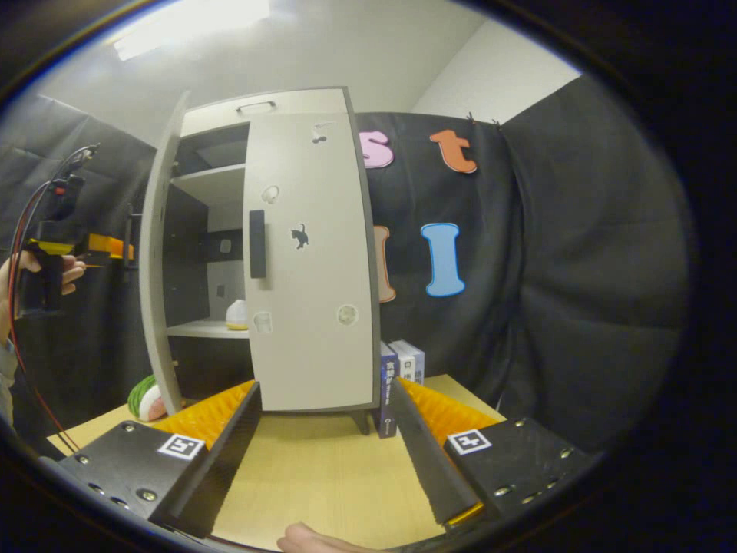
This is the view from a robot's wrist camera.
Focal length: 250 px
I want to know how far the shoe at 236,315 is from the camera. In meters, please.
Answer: 0.516 m.
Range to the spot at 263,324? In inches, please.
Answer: 18.3 in.
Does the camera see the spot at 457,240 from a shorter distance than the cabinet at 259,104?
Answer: No.
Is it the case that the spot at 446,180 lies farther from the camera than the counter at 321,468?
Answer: Yes.
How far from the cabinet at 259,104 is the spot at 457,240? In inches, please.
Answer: 36.6 in.
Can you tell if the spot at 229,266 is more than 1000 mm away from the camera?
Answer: No.
